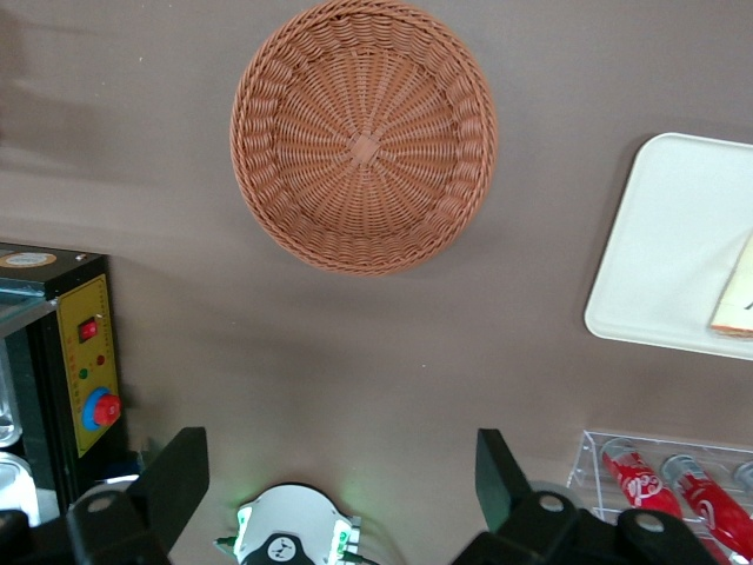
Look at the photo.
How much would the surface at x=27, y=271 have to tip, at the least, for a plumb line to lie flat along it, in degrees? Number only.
1

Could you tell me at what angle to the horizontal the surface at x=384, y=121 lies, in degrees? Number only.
1

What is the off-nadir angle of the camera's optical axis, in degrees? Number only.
20

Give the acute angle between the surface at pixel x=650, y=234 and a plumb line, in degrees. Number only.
90

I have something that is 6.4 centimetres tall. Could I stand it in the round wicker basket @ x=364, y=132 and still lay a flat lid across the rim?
no

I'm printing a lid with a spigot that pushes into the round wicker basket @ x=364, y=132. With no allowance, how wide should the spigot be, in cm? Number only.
27.5

